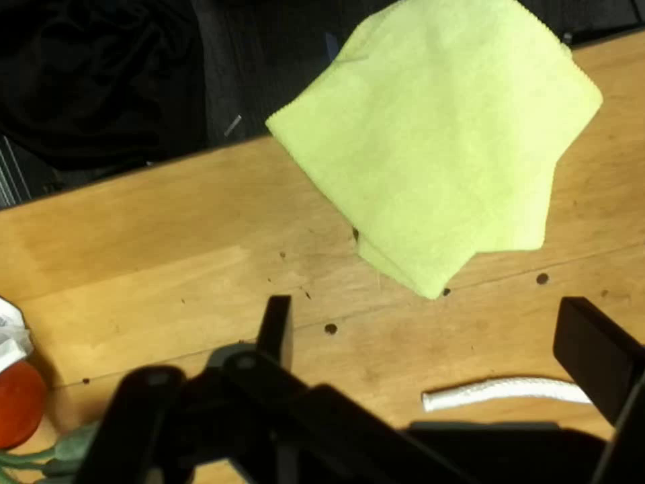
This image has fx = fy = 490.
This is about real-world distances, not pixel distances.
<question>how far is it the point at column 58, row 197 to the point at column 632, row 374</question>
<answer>About 34.1 centimetres</answer>
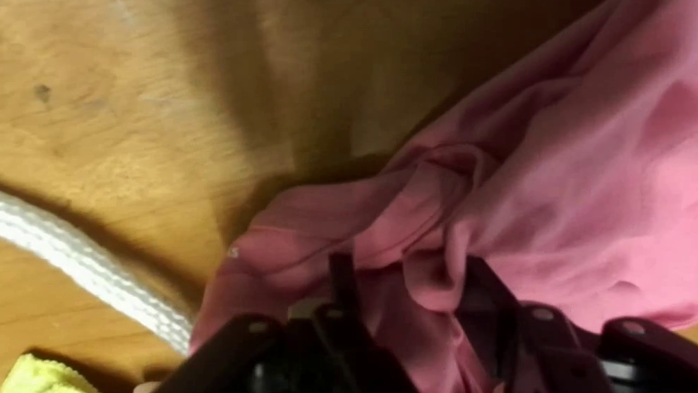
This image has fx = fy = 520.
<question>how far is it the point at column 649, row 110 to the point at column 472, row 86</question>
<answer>About 5.0 centimetres</answer>
